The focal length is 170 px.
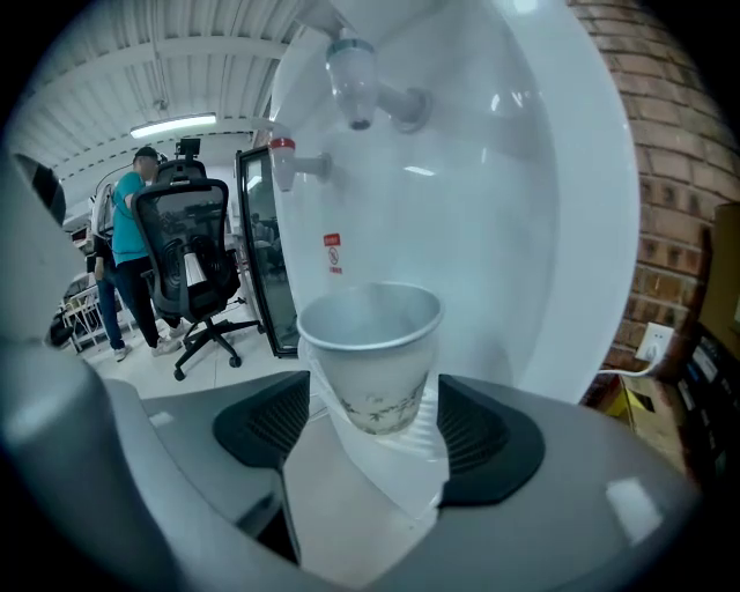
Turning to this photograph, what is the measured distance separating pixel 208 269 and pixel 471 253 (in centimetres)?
112.3

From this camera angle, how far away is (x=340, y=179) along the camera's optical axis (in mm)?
142

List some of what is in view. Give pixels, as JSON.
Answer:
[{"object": "water dispenser", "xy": [509, 208]}, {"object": "paper cup", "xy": [370, 353]}]

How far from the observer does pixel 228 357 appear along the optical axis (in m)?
0.848

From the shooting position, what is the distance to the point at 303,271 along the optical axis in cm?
21.9

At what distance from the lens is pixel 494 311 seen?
10.5 cm

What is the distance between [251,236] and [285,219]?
25.42 inches

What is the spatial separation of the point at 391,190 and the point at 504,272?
0.097m

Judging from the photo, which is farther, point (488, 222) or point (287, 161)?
point (287, 161)

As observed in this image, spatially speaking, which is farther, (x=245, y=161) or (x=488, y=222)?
(x=245, y=161)

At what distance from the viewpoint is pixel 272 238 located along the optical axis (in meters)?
0.688

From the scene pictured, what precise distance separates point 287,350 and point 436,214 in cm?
96.3

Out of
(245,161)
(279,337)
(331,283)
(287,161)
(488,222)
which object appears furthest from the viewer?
(279,337)

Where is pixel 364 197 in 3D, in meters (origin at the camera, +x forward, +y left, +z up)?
(0.135, 0.006, 0.078)

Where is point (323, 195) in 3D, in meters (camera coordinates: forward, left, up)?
(0.161, 0.049, 0.097)

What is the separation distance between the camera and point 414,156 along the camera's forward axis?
0.334 ft

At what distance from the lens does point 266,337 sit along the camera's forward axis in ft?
3.493

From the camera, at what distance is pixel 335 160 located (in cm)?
13.8
